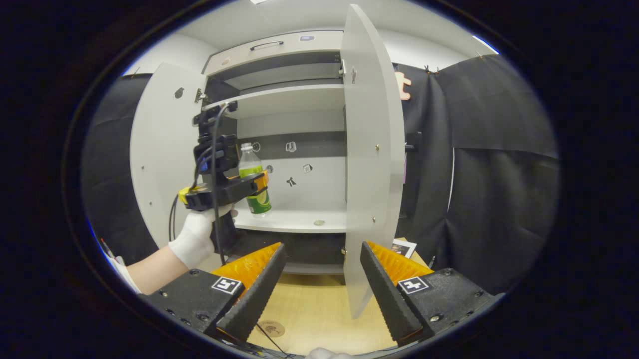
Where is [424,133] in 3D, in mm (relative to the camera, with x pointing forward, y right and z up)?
(812, 667, 355)

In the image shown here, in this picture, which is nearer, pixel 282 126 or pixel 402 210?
pixel 282 126

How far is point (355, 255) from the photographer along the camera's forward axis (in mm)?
328

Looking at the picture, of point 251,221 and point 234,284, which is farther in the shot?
point 251,221

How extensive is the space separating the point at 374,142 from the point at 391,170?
0.06 m

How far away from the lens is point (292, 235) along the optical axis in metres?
0.76

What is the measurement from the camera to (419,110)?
2.568 feet

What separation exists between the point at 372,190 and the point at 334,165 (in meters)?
0.46

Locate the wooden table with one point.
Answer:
[314, 308]

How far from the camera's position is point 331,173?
677 millimetres

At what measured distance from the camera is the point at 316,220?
0.51m

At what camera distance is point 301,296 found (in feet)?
1.67

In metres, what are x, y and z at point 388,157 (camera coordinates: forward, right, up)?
(0.152, 0.071, 0.030)

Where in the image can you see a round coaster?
[272, 327]

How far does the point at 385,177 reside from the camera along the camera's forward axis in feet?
0.53

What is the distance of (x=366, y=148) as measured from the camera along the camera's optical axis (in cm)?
23.6

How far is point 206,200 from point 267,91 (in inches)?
15.09

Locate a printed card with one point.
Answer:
(406, 246)

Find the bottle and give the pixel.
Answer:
(260, 202)

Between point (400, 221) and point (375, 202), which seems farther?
point (400, 221)

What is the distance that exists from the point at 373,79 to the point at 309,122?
0.50 meters
